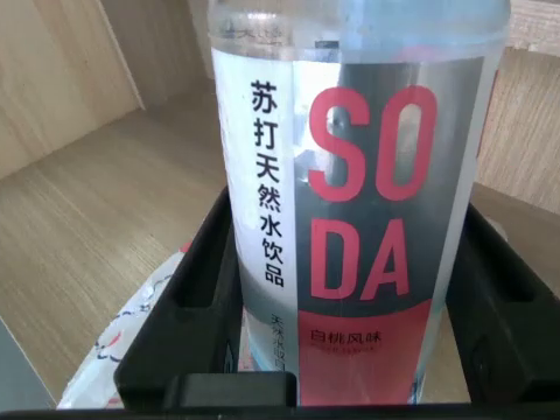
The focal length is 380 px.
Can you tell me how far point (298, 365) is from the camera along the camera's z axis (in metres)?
0.091

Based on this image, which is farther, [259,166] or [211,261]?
[211,261]

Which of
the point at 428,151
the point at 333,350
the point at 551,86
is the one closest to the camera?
the point at 428,151

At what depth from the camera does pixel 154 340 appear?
0.072 m

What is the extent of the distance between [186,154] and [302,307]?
0.550 m

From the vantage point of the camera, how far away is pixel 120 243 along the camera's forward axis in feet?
1.563

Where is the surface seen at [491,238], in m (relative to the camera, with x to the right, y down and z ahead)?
(0.052, 0.007, 0.091)

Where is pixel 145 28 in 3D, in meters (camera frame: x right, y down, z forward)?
(-0.216, -0.293, 0.627)

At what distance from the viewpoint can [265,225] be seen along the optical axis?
7.5cm

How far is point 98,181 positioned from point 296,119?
0.574 m

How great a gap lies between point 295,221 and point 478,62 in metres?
0.040

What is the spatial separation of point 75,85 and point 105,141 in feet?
0.306

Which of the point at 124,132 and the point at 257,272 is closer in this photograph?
the point at 257,272

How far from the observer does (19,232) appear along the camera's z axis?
0.508 meters

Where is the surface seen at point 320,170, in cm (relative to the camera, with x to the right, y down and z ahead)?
(0.7, -0.7, 6.4)

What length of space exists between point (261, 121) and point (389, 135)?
0.021 m

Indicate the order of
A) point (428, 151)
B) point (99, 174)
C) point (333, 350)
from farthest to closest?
point (99, 174)
point (333, 350)
point (428, 151)

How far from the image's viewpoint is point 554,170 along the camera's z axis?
404 mm

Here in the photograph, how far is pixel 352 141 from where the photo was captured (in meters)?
0.061

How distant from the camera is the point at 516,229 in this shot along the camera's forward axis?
0.427 metres

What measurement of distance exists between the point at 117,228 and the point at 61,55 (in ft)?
0.948

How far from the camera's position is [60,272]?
0.454 meters

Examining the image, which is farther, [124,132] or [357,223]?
[124,132]
